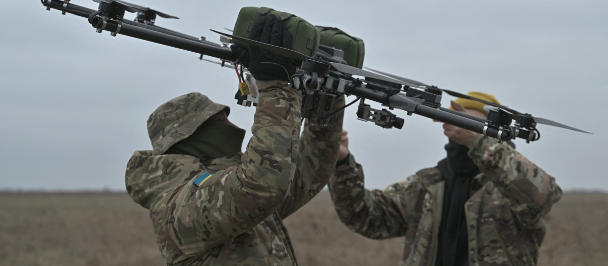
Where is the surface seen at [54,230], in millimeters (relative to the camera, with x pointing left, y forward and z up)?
(12411, 26938, -4838)

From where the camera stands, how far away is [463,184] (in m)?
5.52

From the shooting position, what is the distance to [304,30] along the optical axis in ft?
10.6

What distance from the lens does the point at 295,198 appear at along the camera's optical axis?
14.8 ft

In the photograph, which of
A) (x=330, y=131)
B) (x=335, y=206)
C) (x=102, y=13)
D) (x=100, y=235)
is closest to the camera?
(x=102, y=13)

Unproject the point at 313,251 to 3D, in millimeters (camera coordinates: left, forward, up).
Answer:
(-345, 18922, -4124)

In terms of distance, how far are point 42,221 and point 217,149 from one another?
30968 millimetres

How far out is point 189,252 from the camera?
11.4ft

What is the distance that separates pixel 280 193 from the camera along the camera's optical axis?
3.20 metres

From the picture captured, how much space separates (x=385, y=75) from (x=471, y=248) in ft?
6.35

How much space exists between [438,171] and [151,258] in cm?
1415

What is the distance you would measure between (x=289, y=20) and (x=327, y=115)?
105cm

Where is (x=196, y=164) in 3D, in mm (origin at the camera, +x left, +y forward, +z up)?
(753, 3805, -224)

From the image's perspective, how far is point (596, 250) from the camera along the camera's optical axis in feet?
60.0

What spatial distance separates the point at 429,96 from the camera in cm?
398

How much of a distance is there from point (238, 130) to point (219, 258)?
974 millimetres

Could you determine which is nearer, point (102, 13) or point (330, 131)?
point (102, 13)

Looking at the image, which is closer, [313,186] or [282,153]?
[282,153]

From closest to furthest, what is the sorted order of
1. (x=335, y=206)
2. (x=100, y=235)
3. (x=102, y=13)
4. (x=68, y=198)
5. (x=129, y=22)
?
(x=102, y=13)
(x=129, y=22)
(x=335, y=206)
(x=100, y=235)
(x=68, y=198)

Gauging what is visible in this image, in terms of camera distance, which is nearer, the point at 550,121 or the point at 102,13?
the point at 102,13

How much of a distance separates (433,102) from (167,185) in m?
1.99

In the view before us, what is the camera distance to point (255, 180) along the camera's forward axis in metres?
3.13

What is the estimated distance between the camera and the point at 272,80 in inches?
132
